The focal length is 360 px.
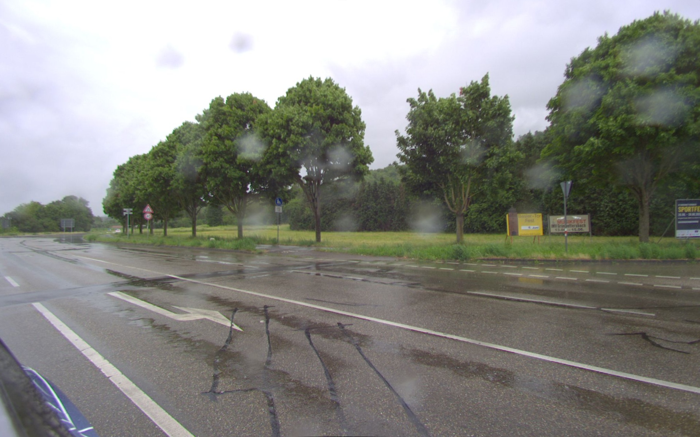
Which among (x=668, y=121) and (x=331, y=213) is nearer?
(x=668, y=121)

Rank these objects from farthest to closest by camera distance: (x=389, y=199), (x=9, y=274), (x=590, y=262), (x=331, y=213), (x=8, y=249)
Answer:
(x=331, y=213), (x=389, y=199), (x=8, y=249), (x=590, y=262), (x=9, y=274)

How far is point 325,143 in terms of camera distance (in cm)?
2150

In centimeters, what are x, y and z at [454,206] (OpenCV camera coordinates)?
(615, -57, 2038)

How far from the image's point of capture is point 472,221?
4418 centimetres

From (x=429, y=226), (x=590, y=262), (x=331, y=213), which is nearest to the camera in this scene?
(x=590, y=262)

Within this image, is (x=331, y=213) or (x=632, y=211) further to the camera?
(x=331, y=213)

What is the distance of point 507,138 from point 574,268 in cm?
876

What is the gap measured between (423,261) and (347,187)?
12.6 meters

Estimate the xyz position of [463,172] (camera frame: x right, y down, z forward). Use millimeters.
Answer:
(6388, -2375, 19589)

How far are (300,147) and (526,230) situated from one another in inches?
566

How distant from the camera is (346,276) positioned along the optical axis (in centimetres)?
1052

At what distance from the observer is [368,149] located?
23.7 m

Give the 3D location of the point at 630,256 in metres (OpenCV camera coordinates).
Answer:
(10.63, 1.41, 13.53)

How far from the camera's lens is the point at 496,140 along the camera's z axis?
66.4ft

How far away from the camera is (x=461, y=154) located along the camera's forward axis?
810 inches

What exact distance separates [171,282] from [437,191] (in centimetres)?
1555

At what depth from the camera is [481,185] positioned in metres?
20.5

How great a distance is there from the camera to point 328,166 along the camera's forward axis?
22.6 m

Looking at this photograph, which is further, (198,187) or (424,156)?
(198,187)

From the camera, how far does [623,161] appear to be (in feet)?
65.2

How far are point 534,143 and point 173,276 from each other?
148 ft

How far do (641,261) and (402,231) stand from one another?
41188mm
